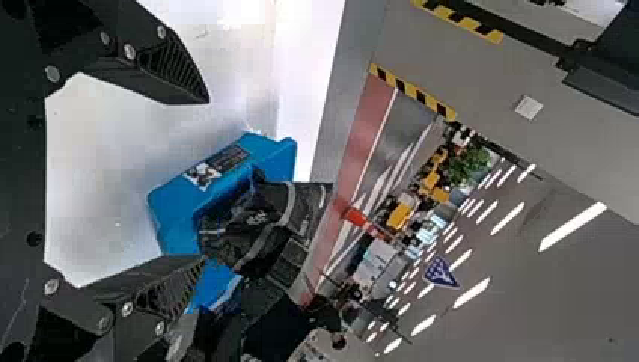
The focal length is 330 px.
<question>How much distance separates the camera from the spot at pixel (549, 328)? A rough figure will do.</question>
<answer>From the lens, the spot at pixel (549, 328) is about 3.5 metres away.</answer>
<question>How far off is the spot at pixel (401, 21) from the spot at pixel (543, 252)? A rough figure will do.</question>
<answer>In the real scene, the spot at pixel (543, 252) and the spot at pixel (401, 21) are separated by 4.0 metres, point to point.</answer>
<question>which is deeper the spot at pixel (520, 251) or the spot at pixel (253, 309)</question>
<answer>Between the spot at pixel (520, 251) and the spot at pixel (253, 309), the object deeper in the scene is the spot at pixel (520, 251).</answer>
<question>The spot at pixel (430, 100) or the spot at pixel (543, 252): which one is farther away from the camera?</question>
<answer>Looking at the spot at pixel (430, 100) and the spot at pixel (543, 252), the one further back is the spot at pixel (543, 252).</answer>
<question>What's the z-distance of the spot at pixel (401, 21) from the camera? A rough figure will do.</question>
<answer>In camera coordinates, the spot at pixel (401, 21) has a depth of 2.3 metres.</answer>
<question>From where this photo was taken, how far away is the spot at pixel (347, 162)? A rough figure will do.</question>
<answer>Along the camera's viewing axis, the spot at pixel (347, 162) is 3.7 metres out.</answer>
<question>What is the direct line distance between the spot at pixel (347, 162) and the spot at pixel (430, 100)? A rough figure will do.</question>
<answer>The vector from the spot at pixel (347, 162) to the spot at pixel (430, 100) has a length of 1.4 metres.</answer>
